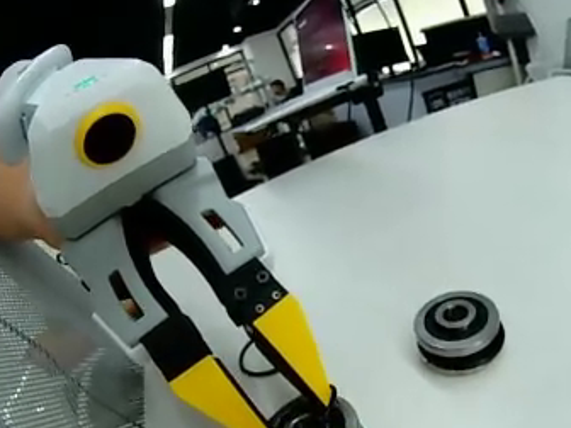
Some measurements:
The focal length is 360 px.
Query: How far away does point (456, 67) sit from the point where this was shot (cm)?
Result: It's about 193.4 cm away.
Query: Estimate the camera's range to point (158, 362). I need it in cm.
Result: Depth: 12.3 cm.
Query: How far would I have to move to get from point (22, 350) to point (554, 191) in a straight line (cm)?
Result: Best guess: 43.7 cm.
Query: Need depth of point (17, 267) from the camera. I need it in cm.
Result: I'd estimate 24.5 cm.
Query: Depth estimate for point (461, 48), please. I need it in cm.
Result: About 236.2 cm.
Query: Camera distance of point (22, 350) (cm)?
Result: Estimated at 18.9 cm.
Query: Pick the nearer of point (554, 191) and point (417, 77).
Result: point (554, 191)
